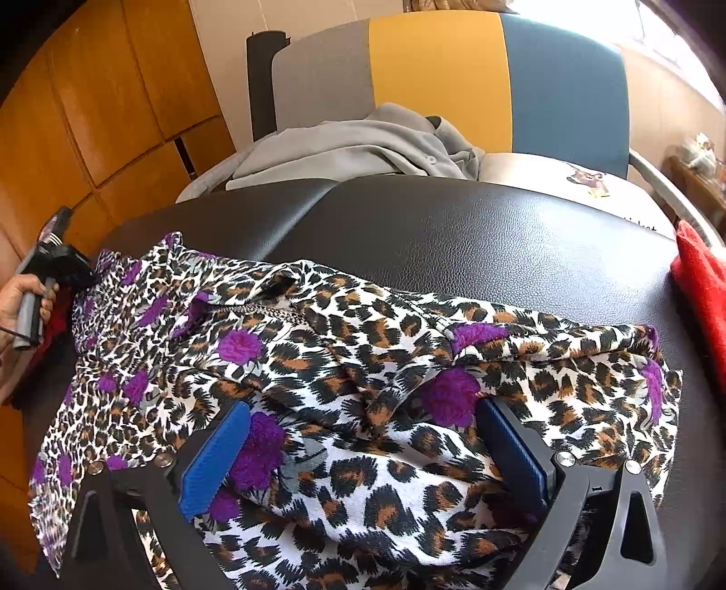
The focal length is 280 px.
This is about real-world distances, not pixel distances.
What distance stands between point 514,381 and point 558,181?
0.618m

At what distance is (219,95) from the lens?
93.9cm

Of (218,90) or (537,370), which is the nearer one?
(537,370)

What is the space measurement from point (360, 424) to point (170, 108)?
1.425 metres

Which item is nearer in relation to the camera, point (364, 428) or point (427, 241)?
point (364, 428)

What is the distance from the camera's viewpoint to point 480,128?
2.145ft

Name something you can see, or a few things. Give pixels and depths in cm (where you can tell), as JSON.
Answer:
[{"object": "chair", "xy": [440, 76], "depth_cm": 57.7}, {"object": "grey garment", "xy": [354, 150]}]

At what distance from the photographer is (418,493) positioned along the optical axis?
0.275 ft

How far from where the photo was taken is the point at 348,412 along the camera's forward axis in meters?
0.111

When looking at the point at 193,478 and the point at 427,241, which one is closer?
the point at 193,478

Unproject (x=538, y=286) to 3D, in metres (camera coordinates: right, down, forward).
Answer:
(0.147, -0.021, 0.199)

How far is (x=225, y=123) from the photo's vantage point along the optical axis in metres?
1.059

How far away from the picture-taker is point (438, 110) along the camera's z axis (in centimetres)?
65.7

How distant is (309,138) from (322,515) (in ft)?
2.666

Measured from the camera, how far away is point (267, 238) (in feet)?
1.046

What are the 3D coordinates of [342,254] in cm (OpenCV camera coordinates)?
(-1.9, -5.5, 26.6)

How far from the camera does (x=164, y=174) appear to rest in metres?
0.872

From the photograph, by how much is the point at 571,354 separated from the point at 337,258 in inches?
8.37
